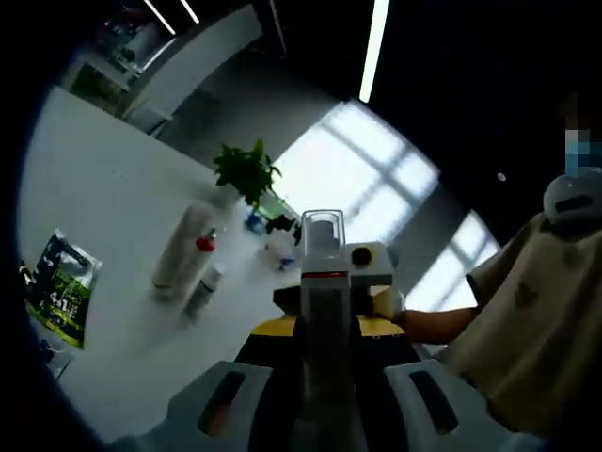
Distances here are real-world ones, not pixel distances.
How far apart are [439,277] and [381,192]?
1.348m

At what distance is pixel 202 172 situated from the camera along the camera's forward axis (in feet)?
3.769

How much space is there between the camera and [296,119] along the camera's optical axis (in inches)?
92.62

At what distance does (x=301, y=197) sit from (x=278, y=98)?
5.035ft

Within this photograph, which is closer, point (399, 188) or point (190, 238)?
point (190, 238)

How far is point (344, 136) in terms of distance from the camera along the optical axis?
2358 mm

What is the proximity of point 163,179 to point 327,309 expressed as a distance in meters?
0.810

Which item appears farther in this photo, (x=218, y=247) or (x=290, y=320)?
(x=218, y=247)

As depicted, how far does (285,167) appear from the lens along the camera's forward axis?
236.4 cm

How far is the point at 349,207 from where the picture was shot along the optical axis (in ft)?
7.682

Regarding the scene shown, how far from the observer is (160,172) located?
1.929ft

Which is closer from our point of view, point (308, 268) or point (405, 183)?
point (308, 268)

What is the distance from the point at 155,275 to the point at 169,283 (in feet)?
0.095

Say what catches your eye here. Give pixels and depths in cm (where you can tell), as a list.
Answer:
- red-capped bottle (205, 245): 28.8 cm
- white table (113, 188)
- potted plant (246, 172): 91.5 cm
- white tube (183, 247): 24.0 cm
- beige shirt (536, 320)
- white pump bottle (324, 311): 10.5 cm

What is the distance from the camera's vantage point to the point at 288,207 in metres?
2.356

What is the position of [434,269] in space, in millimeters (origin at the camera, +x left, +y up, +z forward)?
(-1453, -488, 2226)

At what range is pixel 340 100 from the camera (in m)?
2.353

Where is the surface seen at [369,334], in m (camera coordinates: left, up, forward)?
(-0.023, -0.048, 0.083)
